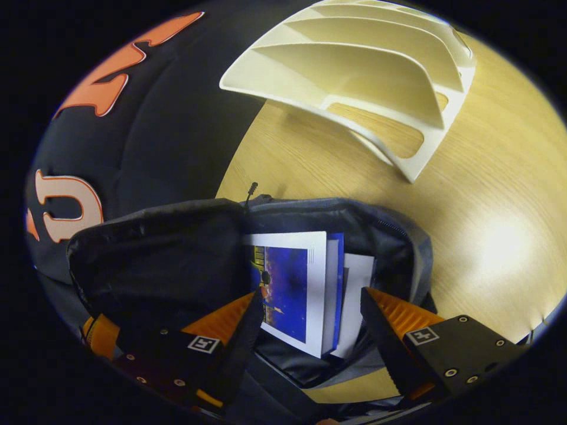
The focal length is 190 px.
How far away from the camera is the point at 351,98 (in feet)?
0.81

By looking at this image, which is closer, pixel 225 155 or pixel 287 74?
pixel 287 74

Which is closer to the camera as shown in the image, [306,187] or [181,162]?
[306,187]

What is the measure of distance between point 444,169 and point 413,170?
0.138 ft

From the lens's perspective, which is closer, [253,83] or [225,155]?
[253,83]

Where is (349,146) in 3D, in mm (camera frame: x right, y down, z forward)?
(100, -119, 267)

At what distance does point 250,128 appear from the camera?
0.50 meters

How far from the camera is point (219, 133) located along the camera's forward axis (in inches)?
18.46

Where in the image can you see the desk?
[485,236]

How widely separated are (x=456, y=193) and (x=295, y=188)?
0.905ft

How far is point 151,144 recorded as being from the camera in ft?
1.19

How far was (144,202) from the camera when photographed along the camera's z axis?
1.481ft

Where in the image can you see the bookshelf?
(384,82)

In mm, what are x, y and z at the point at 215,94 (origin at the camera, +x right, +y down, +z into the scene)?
(-182, -340, 369)

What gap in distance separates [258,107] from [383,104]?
1.259 ft

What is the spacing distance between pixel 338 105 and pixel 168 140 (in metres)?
0.41

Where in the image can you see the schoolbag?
[396, 236]

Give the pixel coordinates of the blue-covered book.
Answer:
(293, 284)

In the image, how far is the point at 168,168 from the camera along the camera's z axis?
0.44 m

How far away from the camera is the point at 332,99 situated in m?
0.27

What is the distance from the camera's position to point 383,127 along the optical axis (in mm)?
213
